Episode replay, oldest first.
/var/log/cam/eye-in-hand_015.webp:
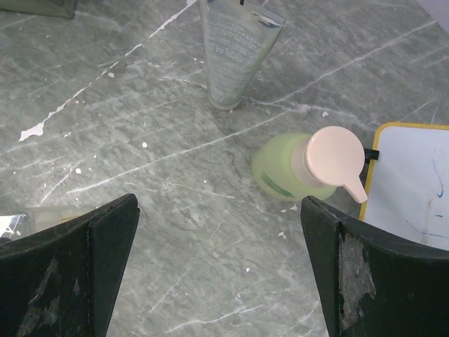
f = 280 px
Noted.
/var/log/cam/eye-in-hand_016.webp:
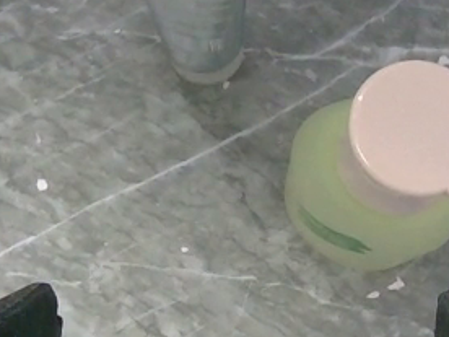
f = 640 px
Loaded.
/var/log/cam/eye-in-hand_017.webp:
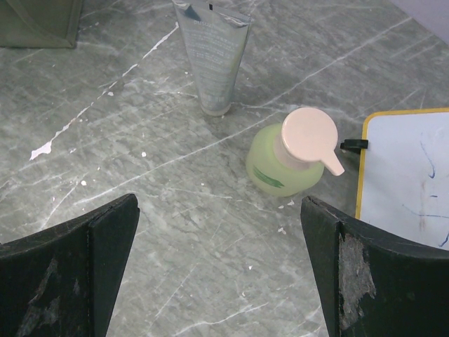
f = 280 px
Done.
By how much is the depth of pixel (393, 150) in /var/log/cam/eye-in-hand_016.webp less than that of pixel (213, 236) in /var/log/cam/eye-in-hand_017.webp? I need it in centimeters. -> 17.4 cm.
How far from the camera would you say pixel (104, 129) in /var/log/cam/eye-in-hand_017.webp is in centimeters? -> 41.4 cm.
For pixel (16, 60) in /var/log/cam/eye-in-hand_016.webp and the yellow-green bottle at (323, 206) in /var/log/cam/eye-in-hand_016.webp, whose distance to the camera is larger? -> Pixel (16, 60) in /var/log/cam/eye-in-hand_016.webp.
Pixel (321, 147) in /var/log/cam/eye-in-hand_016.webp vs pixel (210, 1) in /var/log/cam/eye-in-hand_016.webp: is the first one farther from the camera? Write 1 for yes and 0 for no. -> 0
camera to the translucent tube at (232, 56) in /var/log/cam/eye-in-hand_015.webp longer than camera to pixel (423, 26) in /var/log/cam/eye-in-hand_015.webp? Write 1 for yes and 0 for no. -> 0
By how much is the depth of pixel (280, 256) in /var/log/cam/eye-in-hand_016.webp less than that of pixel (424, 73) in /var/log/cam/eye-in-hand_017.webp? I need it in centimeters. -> 6.2 cm.
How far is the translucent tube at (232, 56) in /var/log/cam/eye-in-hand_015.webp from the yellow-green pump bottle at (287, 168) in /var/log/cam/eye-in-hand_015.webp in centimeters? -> 12.1 cm.
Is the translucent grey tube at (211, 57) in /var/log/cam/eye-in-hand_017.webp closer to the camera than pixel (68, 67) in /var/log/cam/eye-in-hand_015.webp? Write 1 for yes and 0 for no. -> 1
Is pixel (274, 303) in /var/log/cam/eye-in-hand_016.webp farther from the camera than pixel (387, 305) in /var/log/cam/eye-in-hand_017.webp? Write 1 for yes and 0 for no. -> 1
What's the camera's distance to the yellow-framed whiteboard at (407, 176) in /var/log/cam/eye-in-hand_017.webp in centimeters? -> 35.4 cm.
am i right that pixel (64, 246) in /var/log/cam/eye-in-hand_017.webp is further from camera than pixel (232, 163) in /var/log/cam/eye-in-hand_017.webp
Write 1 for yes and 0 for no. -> 0
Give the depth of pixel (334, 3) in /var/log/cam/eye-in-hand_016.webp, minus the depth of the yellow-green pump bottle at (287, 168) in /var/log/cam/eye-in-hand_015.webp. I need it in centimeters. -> 16.6 cm.
